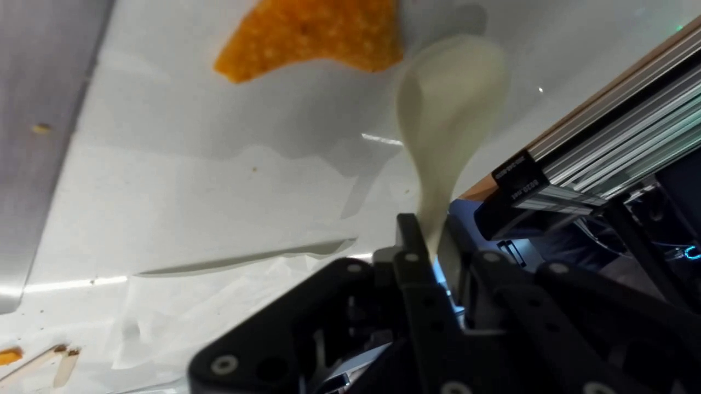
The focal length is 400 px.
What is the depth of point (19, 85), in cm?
7.9
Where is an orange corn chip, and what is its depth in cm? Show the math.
Location: (323, 36)
Endpoints: (226, 43), (400, 29)
Size in the image = sqrt((400 - 226)^2 + (43 - 29)^2) = 175 px
Real size: about 4.6 cm
Depth = focal length * real size / size in the image = 400 * 4.6 / 175 = 10.5 cm
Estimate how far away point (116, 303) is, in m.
0.18
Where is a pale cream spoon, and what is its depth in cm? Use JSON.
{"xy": [452, 96], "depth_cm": 14.0}
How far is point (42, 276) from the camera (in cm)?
14.0
